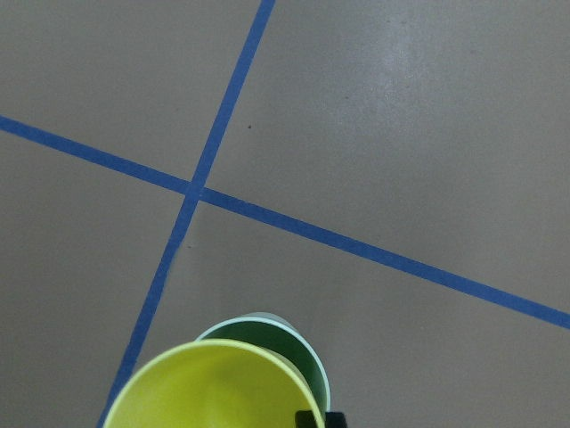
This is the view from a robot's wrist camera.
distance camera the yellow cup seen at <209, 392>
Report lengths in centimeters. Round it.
20 centimeters.

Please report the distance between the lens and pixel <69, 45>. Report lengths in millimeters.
303 millimeters.

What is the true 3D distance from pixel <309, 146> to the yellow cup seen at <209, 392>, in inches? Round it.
7 inches.

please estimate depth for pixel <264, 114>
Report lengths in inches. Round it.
12 inches.

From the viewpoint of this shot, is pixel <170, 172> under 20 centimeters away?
Nope.

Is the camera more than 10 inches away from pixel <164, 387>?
Nope.

